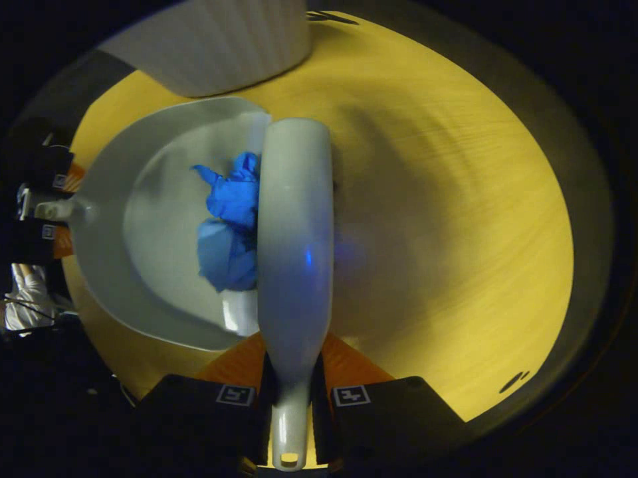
The camera is separated from the surface at x=299, y=168 by 95mm.
Between the dustpan at x=156, y=220 and the surface at x=326, y=216, the one lying at greater depth is the dustpan at x=156, y=220.
The front-to-back separation from the surface at x=276, y=291 back to the surface at x=224, y=203 is 28mm.
The actual distance between the dustpan at x=156, y=220 and the surface at x=276, y=291 is close to 142mm.
The surface at x=224, y=203 lies at a distance from the surface at x=153, y=189 of about 100mm.
From the lens, the surface at x=153, y=189 is about 145mm away.
